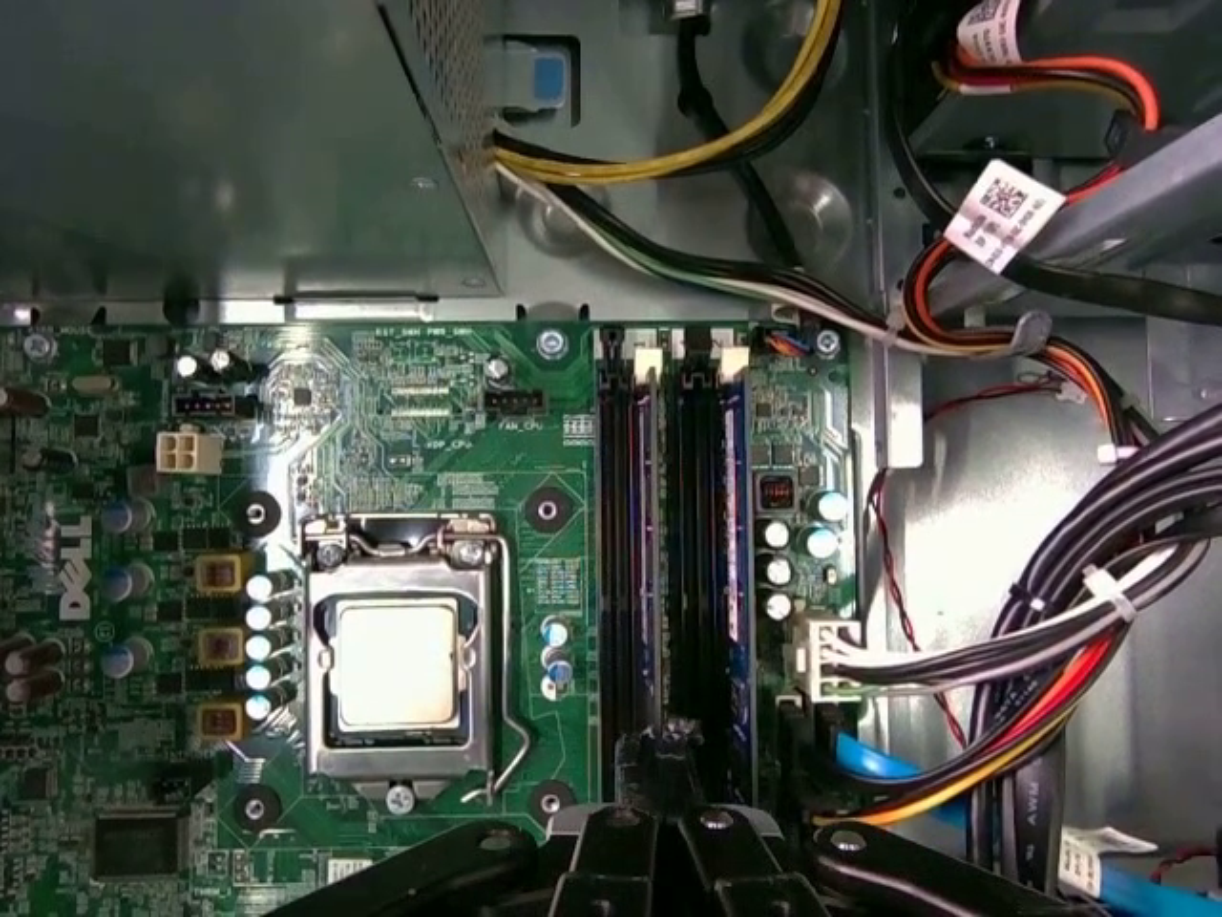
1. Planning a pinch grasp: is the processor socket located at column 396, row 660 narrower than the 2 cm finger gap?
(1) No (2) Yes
1
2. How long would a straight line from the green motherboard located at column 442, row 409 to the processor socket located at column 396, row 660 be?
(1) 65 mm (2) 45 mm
1
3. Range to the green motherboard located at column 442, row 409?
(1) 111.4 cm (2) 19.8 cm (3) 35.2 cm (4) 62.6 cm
2
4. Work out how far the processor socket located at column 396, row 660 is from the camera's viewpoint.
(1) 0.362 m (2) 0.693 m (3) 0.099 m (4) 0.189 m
4
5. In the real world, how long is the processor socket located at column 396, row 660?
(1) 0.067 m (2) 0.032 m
1
